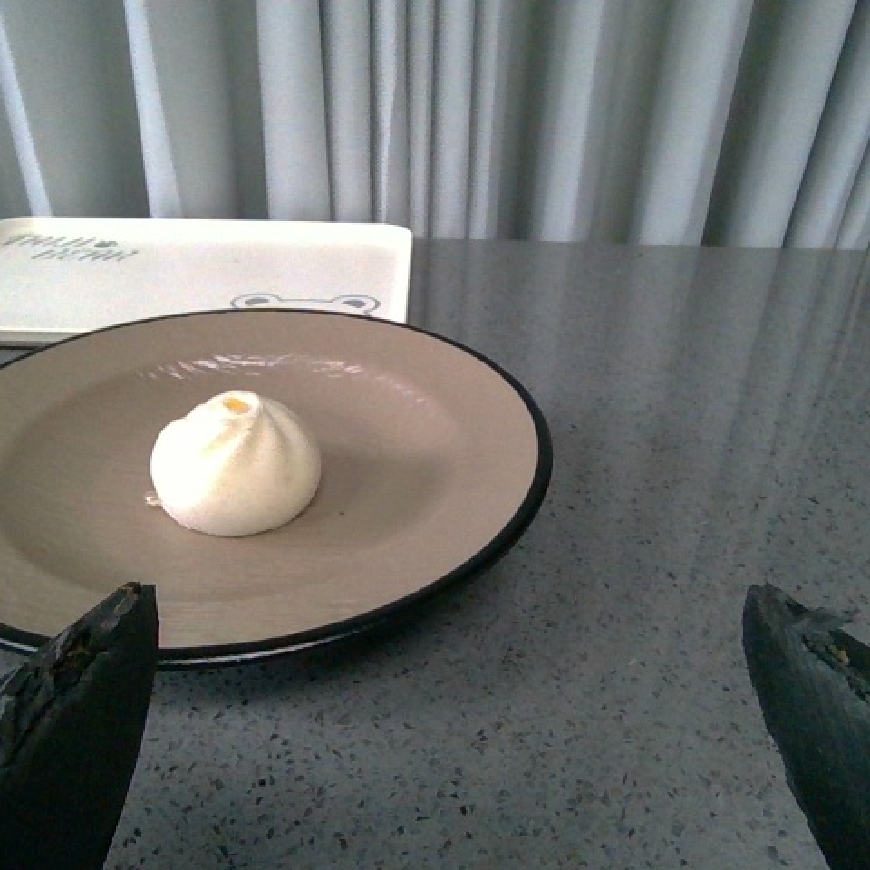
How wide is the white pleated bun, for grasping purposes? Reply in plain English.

Maybe 5 cm.

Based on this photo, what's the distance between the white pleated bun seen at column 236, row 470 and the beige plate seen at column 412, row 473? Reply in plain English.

Roughly 7 cm.

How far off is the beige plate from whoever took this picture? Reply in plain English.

Maybe 27 cm.

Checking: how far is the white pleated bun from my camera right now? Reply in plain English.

Looks like 23 cm.

